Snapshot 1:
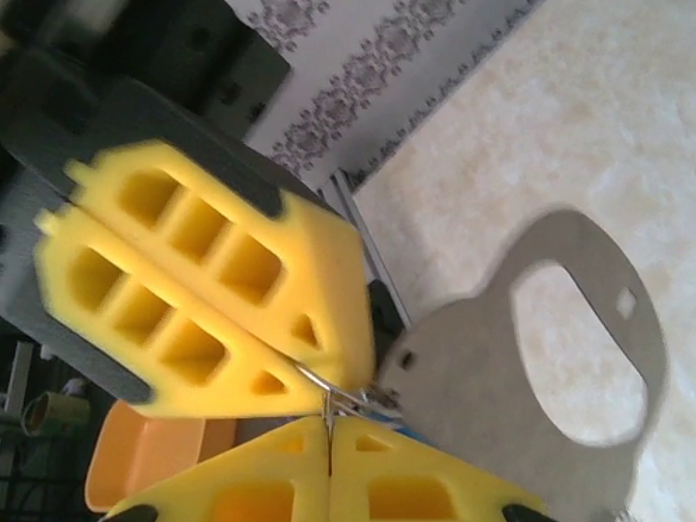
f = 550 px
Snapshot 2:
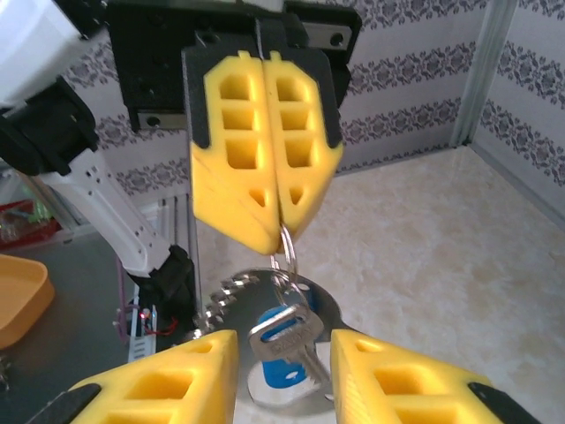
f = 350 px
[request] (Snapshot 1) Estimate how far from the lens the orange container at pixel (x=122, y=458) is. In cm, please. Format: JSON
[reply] {"estimate_cm": 82.6}
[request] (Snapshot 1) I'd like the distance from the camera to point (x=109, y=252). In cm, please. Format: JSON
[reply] {"estimate_cm": 10.4}
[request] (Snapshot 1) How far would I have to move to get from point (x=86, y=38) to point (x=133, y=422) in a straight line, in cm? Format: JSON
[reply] {"estimate_cm": 83.1}
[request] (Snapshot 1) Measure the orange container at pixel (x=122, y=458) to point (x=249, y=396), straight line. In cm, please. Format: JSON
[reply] {"estimate_cm": 83.4}
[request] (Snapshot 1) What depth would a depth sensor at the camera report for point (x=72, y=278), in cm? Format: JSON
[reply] {"estimate_cm": 10.6}
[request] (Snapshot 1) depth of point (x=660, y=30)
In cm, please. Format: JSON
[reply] {"estimate_cm": 51.1}
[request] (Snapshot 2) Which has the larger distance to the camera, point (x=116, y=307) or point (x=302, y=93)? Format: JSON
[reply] {"estimate": "point (x=116, y=307)"}
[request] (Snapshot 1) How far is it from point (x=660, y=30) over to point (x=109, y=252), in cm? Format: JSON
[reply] {"estimate_cm": 57.1}
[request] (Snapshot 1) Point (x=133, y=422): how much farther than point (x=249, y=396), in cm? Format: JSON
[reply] {"estimate_cm": 74.2}
